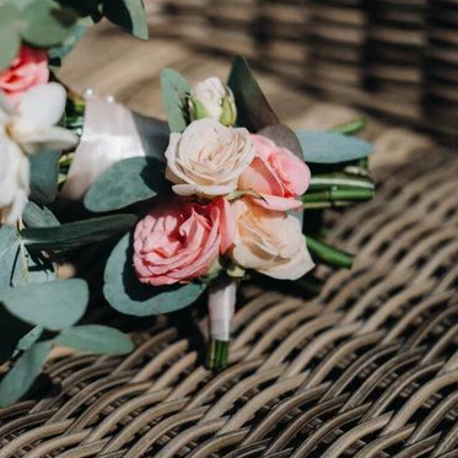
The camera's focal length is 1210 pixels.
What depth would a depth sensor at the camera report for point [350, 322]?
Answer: 0.642 m
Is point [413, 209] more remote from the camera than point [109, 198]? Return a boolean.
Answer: true
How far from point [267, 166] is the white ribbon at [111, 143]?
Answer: 0.087 m
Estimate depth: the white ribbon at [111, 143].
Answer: 0.591 m
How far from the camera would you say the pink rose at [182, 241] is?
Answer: 0.555 m
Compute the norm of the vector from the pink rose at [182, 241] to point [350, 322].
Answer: 0.136 m
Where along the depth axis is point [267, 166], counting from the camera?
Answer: 0.541 m
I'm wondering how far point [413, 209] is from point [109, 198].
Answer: 0.251 m
